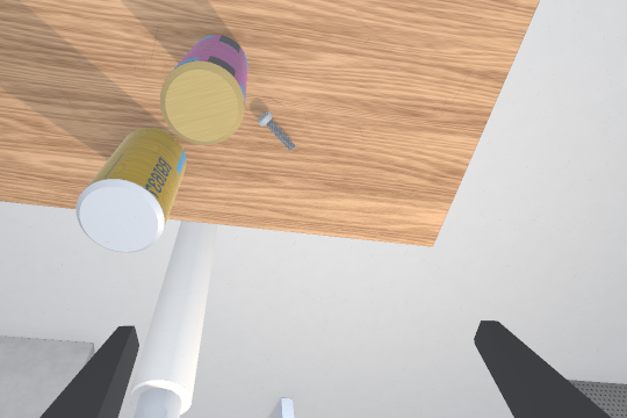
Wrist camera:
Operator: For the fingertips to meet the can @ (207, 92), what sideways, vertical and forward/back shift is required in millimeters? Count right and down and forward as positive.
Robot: [-44, -13, +177]
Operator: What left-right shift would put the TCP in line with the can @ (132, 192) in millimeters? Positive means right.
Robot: -105
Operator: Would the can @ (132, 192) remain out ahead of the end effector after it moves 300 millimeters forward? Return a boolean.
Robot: False
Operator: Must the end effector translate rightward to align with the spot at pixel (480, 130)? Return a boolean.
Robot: True
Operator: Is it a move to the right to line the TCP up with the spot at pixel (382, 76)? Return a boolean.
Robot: True
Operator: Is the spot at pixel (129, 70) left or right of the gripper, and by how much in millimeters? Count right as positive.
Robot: -132
